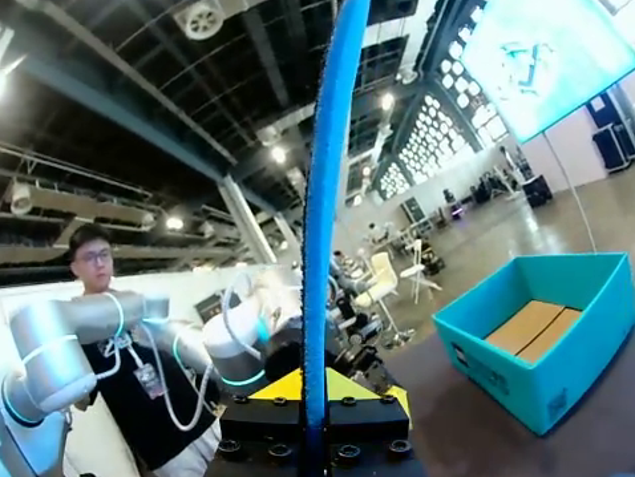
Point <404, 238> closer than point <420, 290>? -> No
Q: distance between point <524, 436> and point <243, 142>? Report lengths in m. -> ~7.24 m
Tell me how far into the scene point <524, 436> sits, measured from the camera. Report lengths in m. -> ~0.25 m
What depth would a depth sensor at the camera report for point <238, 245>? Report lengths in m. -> ~7.58 m
